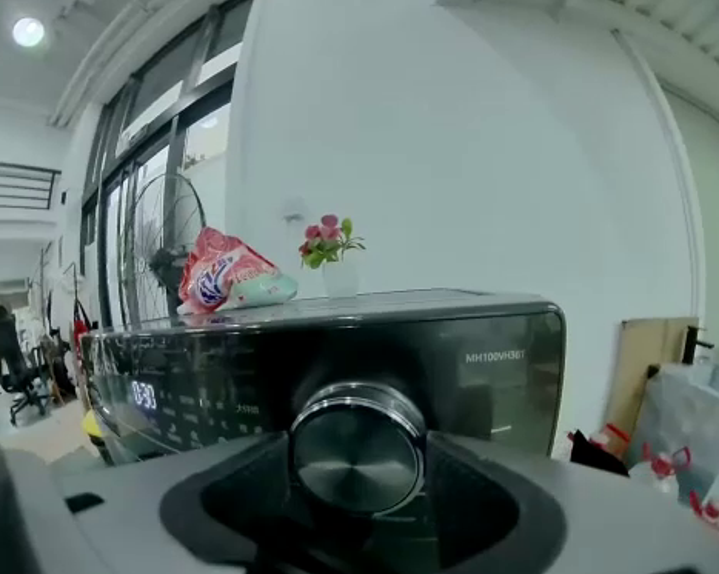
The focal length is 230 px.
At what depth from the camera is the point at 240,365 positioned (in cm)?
11.3

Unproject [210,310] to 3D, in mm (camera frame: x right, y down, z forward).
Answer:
(-317, 41, 441)

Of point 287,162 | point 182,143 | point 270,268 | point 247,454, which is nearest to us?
point 247,454

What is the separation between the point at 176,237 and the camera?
62.43 inches

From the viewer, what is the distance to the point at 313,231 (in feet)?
1.424

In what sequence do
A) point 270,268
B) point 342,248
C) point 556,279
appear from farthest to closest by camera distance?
point 556,279, point 270,268, point 342,248

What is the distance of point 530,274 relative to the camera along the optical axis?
2.446 feet

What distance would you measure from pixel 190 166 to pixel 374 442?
2.306 meters

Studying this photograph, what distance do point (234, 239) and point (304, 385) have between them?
0.475 metres

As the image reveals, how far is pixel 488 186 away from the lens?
78.6 centimetres

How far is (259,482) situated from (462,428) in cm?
9.1

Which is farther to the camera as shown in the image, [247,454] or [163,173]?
[163,173]

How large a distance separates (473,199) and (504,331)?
0.861 meters

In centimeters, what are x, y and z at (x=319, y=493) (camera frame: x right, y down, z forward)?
(-1.9, 9.7, 8.4)

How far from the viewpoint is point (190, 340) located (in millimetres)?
123

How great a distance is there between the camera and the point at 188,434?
0.118 metres

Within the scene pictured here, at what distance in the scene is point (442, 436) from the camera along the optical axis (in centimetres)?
8.1

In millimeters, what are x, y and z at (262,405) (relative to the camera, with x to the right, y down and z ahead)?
(-52, 62, 108)

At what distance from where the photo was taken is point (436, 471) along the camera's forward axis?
0.222 ft

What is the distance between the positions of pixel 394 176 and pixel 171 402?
94.2 cm

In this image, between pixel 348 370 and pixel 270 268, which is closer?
pixel 348 370

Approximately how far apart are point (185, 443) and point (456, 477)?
17.6 cm

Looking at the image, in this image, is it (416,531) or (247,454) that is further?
(416,531)
